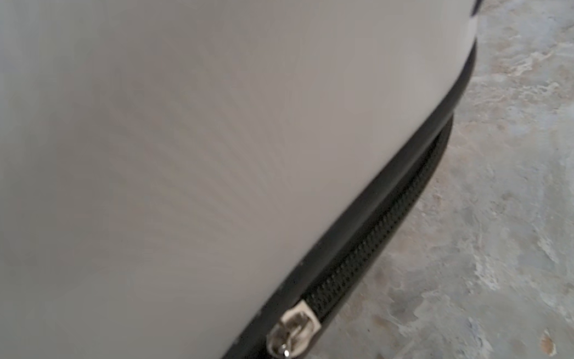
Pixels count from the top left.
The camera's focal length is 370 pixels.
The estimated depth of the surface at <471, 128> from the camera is 0.26 metres.
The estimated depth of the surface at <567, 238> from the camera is 0.22 metres.
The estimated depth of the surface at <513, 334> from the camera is 0.19 metres.
